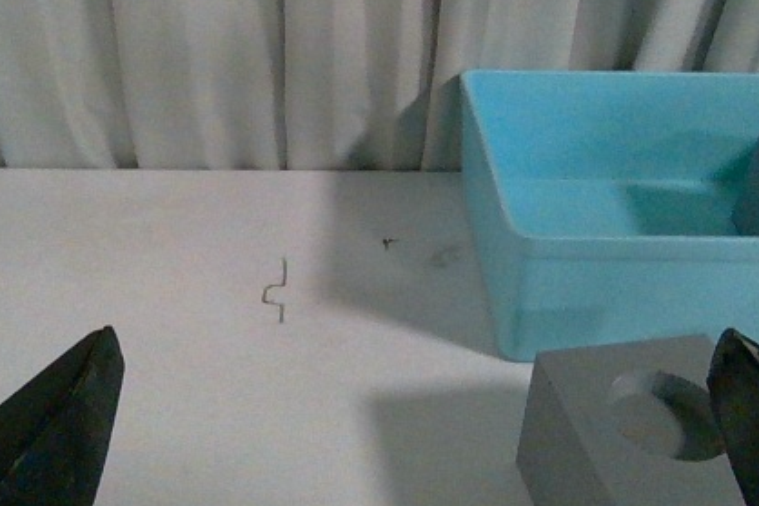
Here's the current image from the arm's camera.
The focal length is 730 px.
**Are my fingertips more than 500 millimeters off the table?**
no

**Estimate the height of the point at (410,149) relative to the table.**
21 millimeters

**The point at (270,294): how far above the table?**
0 millimeters

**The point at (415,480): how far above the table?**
0 millimeters

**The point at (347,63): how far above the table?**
109 millimeters

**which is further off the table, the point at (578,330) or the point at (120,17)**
the point at (120,17)

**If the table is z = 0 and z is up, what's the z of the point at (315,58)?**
114 millimeters

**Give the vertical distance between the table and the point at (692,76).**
99 millimeters

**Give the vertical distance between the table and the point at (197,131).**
44 millimeters

